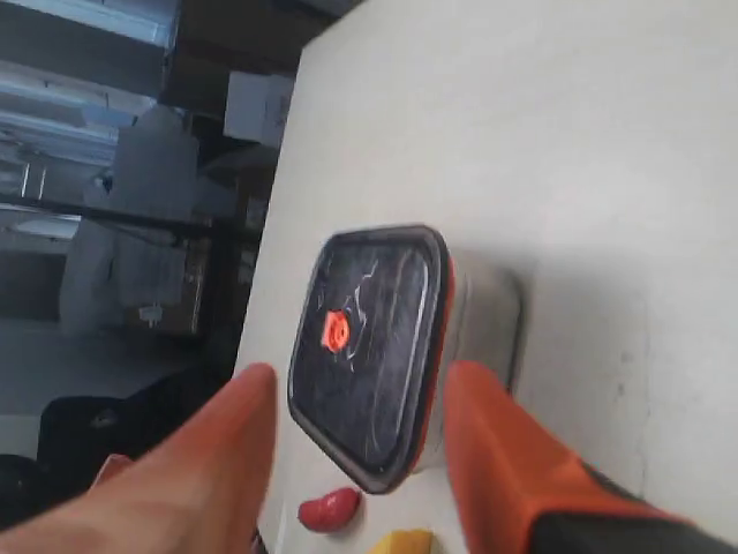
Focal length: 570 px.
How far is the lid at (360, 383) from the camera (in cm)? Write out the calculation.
Actual span ≈ 16.1 cm
Edges: (343, 471), (392, 228)
Span in pixels = √((392 − 343)² + (471 − 228)²) = 248 px
Depth = focal length × actual span ÷ span in pixels = 570 × 16.1 ÷ 248 = 37.0 cm
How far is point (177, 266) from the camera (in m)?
2.250
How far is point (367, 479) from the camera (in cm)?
32.4
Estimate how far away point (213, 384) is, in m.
1.266
